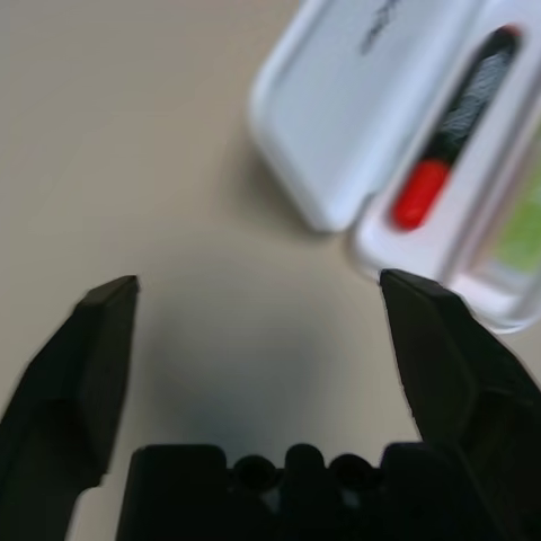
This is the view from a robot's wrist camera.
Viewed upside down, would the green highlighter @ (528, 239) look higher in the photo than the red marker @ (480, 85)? Yes.
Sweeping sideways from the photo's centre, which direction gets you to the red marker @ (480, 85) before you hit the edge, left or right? Right.
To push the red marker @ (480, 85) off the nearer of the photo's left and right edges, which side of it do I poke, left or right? Left.
